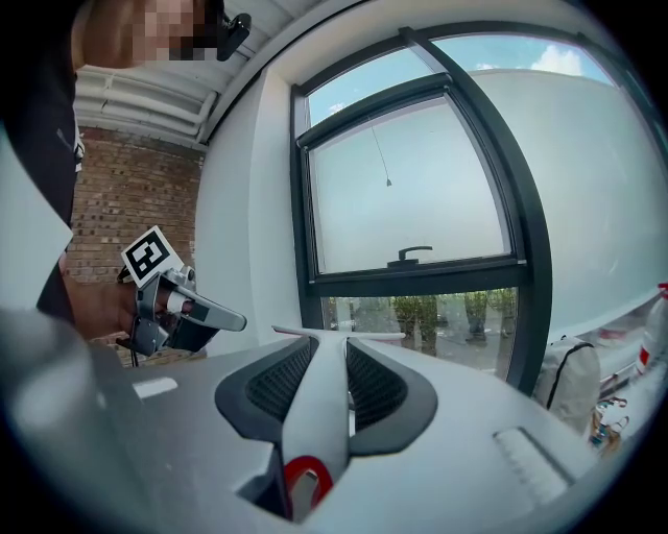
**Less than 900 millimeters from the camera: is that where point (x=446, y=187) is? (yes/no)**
Yes.

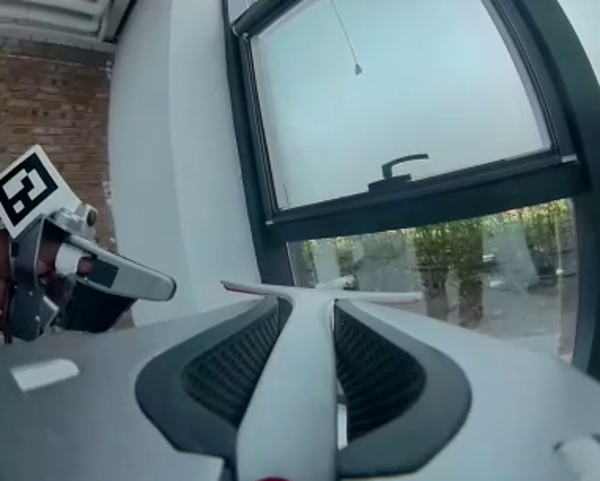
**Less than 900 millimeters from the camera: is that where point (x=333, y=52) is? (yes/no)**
Yes.

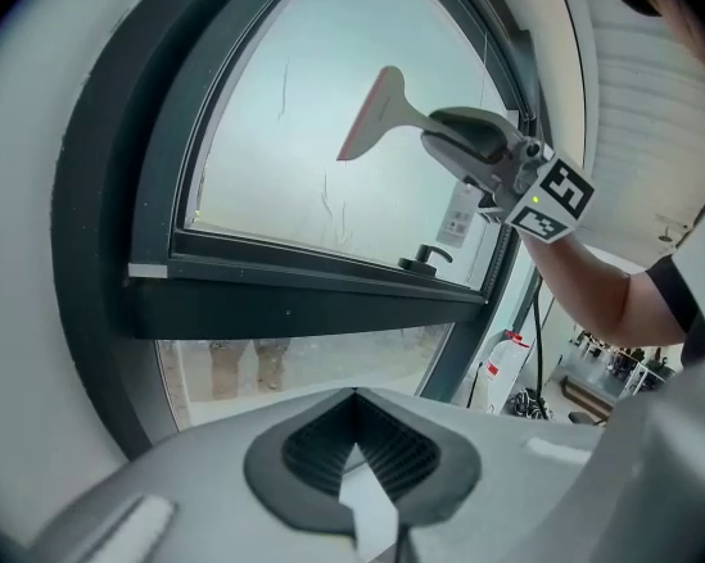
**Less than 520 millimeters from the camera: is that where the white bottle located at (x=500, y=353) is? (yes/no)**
No.

